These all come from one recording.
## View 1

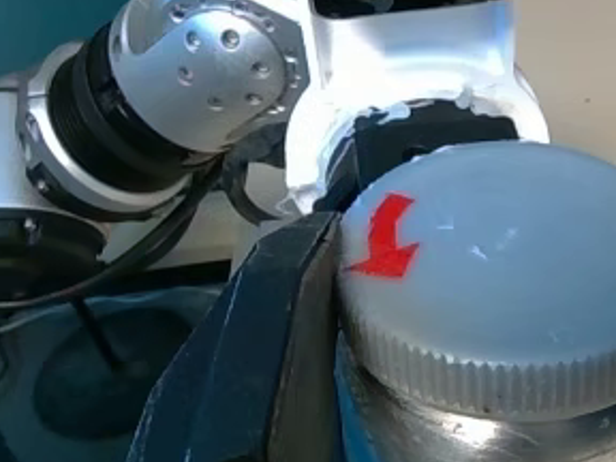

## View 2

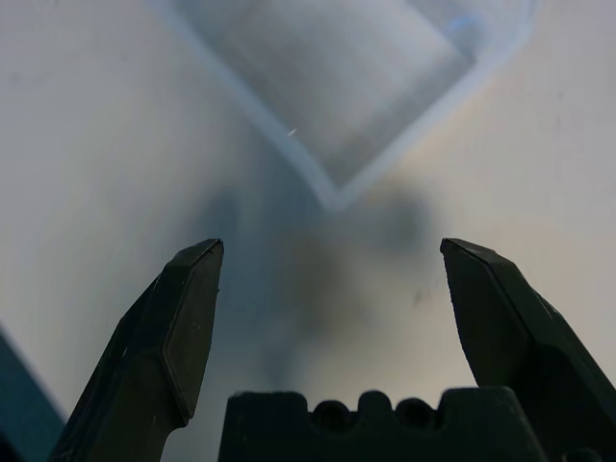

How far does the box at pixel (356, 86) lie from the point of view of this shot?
It's about 17.1 cm away.
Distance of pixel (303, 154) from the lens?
Its depth is about 17.0 cm.
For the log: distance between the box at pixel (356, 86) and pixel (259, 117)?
Looks like 4.6 cm.
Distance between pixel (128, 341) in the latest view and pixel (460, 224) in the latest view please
Somewhere around 13.4 cm.
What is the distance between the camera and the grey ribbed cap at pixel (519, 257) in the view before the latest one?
Close to 11.5 cm.
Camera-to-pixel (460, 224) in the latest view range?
Approximately 16.1 cm.
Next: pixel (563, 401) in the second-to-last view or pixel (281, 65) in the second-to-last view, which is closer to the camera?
Pixel (563, 401) in the second-to-last view is closest.
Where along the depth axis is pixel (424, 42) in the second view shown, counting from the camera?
Somewhere near 17.2 cm.
